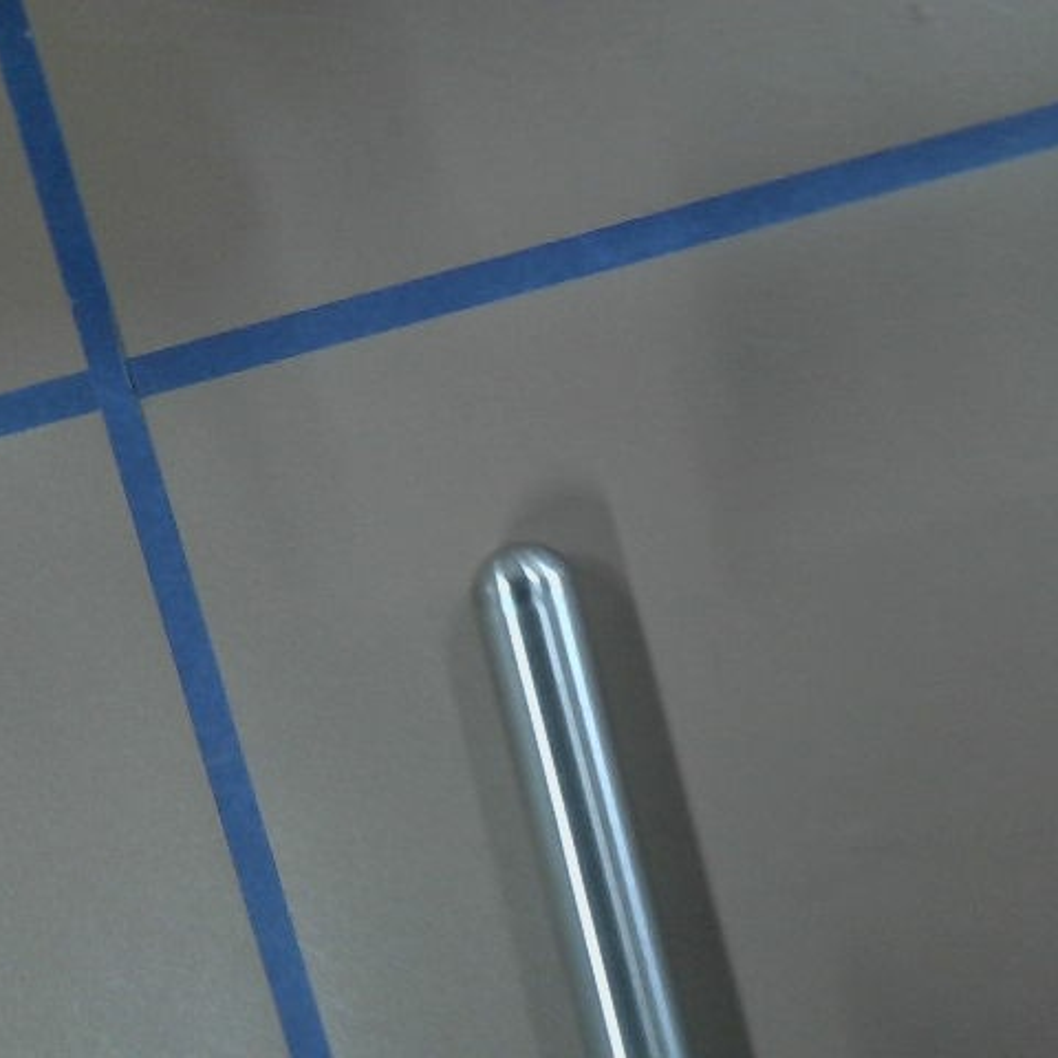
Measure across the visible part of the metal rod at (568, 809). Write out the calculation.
Real size ≈ 2.0 cm
Endpoints: (537, 817), (622, 796)
Size in the image = √((622 - 537)² + (817 - 796)²) = 88 px
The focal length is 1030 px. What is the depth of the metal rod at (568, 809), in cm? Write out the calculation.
Depth = focal length × real size / size in the image = 1030 × 2.0 / 88 = 23.4 cm
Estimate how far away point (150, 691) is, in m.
0.249
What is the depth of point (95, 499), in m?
0.246
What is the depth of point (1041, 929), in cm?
24.7
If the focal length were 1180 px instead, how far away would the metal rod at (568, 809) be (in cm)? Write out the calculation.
Depth = focal length × real size / size in the image = 1180 × 2.0 / 88 = 26.8 cm
